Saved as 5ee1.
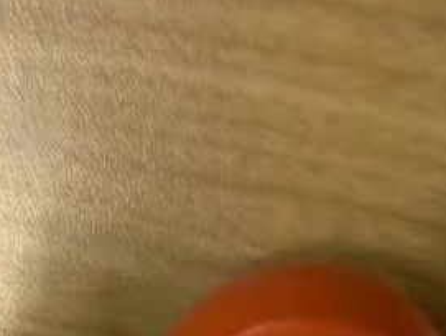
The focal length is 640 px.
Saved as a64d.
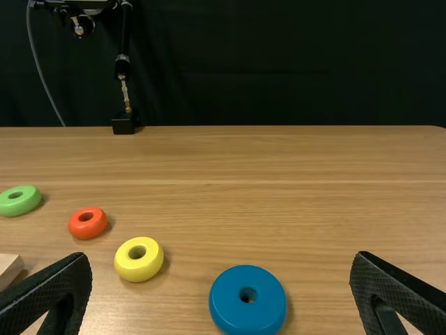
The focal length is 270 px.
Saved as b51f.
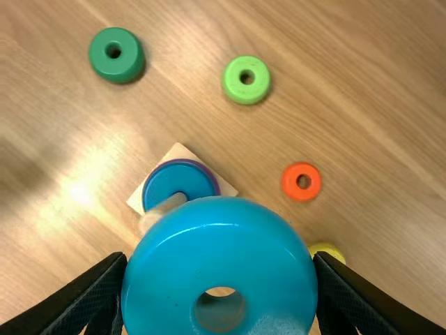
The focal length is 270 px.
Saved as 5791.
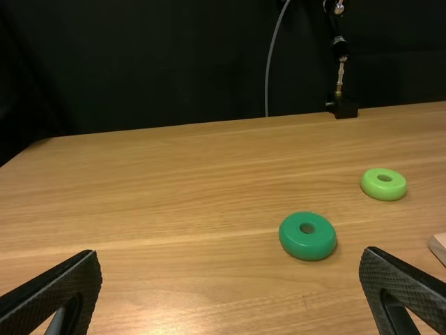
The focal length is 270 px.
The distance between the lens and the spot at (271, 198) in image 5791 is 36.1 cm.
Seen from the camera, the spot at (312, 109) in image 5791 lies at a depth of 70.6 cm.
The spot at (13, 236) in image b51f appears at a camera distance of 29.0 cm.
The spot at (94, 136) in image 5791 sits 59.5 cm from the camera.
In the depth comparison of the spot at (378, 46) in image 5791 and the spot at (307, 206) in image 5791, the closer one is the spot at (307, 206) in image 5791.
